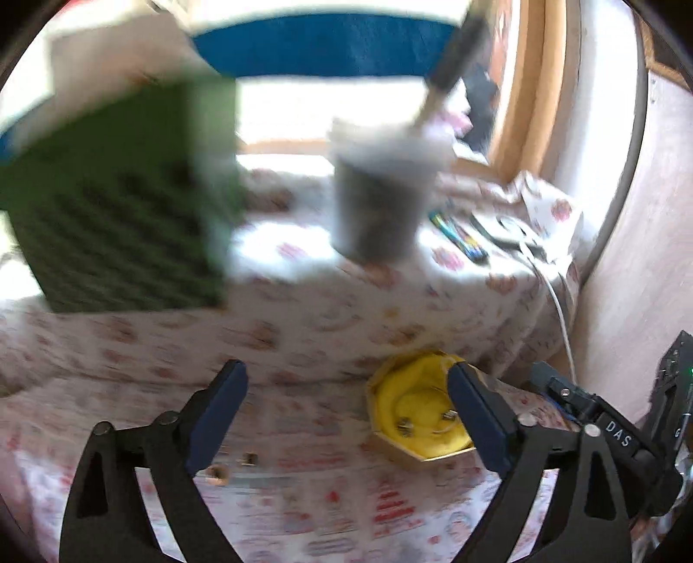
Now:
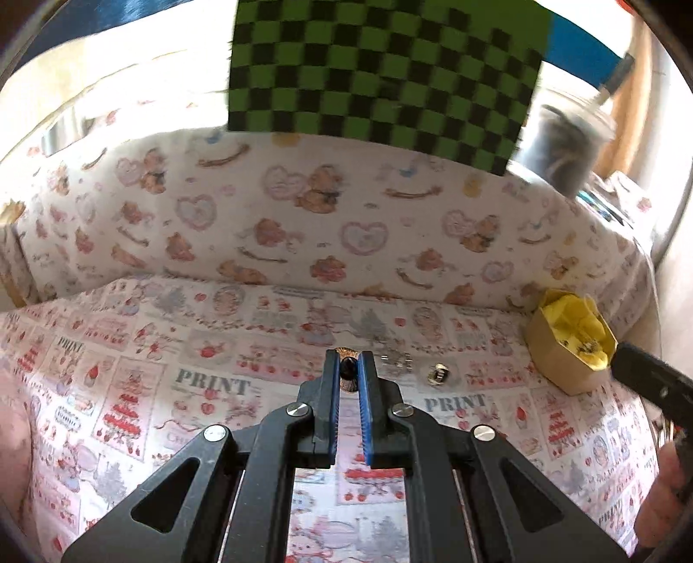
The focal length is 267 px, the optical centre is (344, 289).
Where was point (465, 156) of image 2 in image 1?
[181, 305]
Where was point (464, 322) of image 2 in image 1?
[287, 404]
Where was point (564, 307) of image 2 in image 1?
[421, 370]
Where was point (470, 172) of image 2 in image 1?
hidden
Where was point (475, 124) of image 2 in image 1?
[165, 280]
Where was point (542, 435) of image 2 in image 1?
[361, 516]
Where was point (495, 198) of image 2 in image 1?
[254, 309]
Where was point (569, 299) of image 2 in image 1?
[428, 360]
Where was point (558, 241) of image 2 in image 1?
[375, 319]
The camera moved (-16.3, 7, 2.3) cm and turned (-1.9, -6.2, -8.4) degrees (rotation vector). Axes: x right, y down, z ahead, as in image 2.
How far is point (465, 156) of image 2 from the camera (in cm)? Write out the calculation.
In image 1: (181, 305)
Lens distortion: too large to triangulate
Depth by eye ≈ 13.3 cm
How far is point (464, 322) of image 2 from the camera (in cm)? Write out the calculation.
In image 1: (287, 404)
Lens distortion: too large to triangulate
Depth by eye ≈ 23.9 cm
